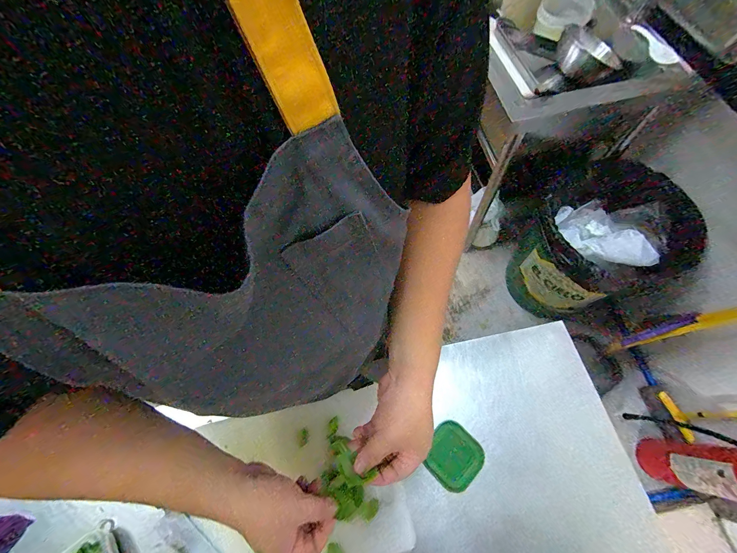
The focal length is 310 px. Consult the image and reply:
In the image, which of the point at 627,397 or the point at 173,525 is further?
the point at 627,397

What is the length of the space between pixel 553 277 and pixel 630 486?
2.337 ft

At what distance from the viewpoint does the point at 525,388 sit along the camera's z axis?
0.56 meters

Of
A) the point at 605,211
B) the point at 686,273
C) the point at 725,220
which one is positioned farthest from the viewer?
the point at 605,211

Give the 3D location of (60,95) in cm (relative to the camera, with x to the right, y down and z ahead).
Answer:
(-18.6, -10.9, 18.7)

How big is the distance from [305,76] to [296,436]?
0.53 meters

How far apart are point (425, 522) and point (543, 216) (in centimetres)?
89.4

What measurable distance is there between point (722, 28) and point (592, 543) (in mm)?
849

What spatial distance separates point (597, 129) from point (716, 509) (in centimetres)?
120.9

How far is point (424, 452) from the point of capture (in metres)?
0.37

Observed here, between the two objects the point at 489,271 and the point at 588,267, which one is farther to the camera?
the point at 489,271

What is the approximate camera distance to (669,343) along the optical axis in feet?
3.54

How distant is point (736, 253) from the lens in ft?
2.56

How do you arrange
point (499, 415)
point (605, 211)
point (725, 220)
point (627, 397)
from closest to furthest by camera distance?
point (499, 415) < point (725, 220) < point (605, 211) < point (627, 397)

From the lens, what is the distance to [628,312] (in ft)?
3.52

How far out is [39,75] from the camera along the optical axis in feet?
0.59

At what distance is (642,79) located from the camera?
2.648ft

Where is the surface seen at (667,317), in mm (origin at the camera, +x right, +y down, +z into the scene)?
(929, 126, 962)

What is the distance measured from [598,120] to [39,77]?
1181 mm

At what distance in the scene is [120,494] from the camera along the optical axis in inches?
11.99

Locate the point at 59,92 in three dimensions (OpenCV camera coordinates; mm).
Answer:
(-186, -110, 186)

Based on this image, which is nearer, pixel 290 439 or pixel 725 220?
pixel 290 439

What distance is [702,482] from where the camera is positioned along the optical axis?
0.87 m
